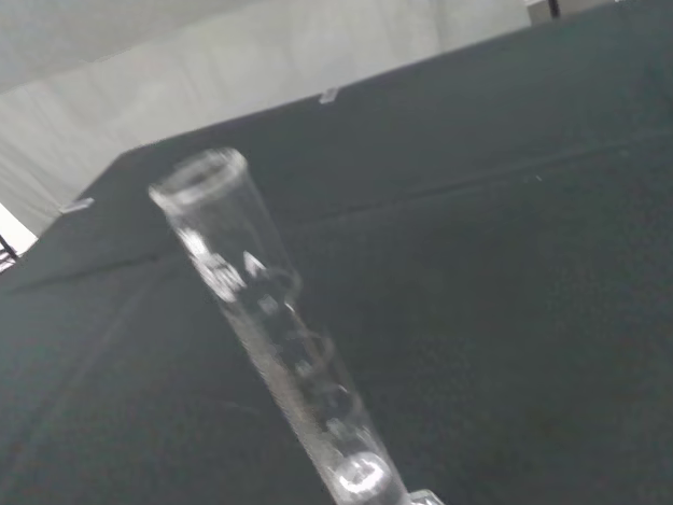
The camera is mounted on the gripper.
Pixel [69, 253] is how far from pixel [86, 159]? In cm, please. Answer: About 165.0 cm.
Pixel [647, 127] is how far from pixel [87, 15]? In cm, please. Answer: About 176.0 cm.
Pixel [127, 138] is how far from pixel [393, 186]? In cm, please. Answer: About 175.5 cm.
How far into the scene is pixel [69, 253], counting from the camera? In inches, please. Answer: That's 28.5 in.
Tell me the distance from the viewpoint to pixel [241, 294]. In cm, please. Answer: Depth: 19.4 cm.
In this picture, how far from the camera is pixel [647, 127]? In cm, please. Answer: 50.4 cm or so.
